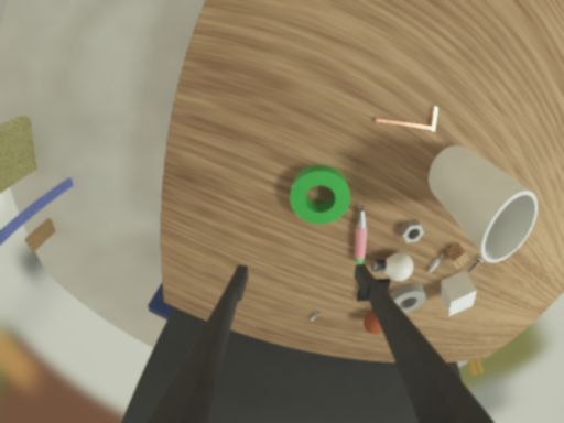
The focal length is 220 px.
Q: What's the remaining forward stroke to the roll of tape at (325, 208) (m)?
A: 0.116 metres
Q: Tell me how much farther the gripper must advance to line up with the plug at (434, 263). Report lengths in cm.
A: 12.9 centimetres
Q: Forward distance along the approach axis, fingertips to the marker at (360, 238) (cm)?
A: 12.2 centimetres
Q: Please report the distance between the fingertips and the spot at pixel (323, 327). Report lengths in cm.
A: 33.6 centimetres
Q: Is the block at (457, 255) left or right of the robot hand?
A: right
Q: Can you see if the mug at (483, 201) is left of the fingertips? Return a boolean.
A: false
